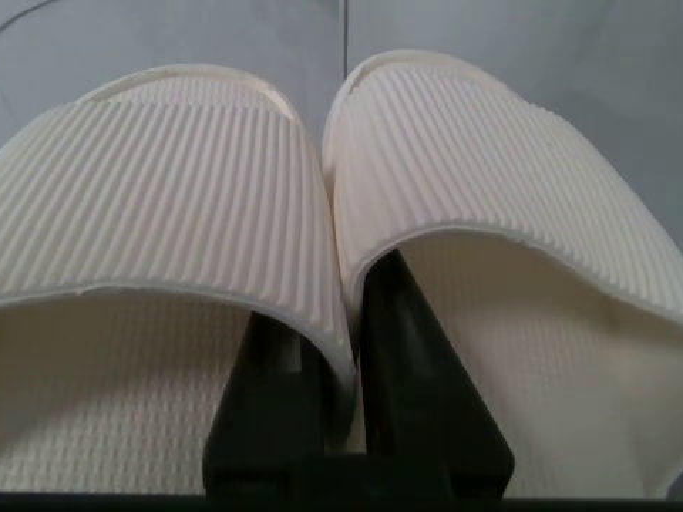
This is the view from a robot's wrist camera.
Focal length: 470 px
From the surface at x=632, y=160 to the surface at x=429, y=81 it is 28.8 centimeters.
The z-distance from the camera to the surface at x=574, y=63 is 35.3 centimeters.
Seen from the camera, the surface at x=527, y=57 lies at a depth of 38.4 centimeters.
